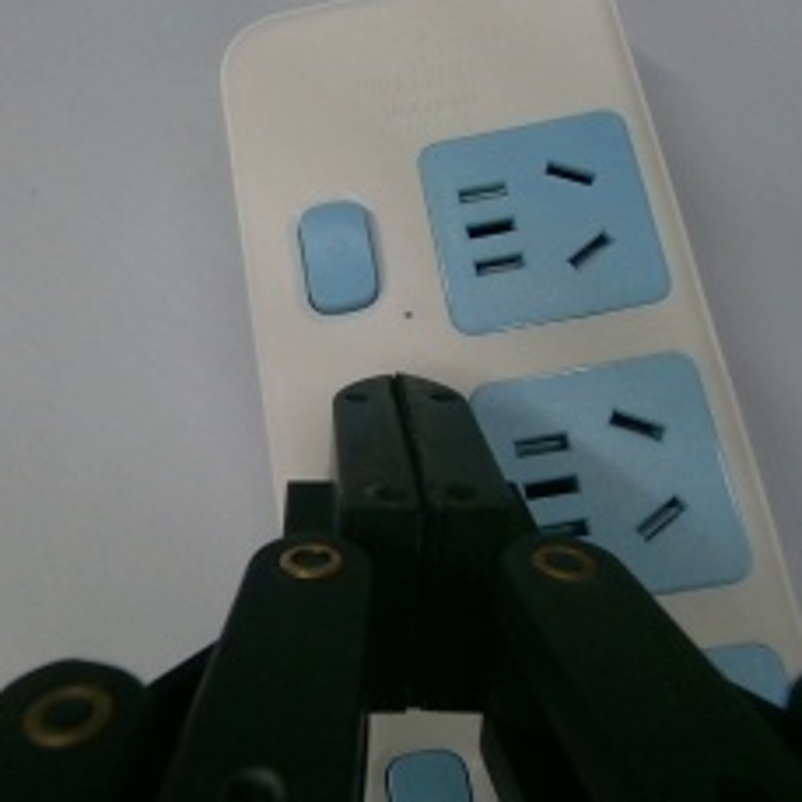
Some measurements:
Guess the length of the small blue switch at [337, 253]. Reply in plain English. Looks like 0.7 in.
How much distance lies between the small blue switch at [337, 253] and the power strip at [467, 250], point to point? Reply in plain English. Roughly 0.8 in in a straight line.
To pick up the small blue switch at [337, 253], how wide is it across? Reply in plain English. Close to 0.4 in.
